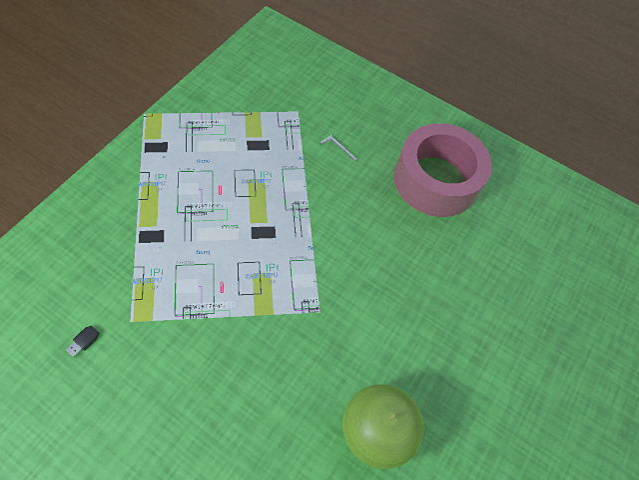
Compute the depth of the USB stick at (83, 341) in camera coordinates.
56.8 centimeters.
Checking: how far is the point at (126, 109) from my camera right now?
177.5 centimeters.
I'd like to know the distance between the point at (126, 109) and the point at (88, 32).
39.5 centimeters.
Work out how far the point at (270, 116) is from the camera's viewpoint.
75.3 centimeters.
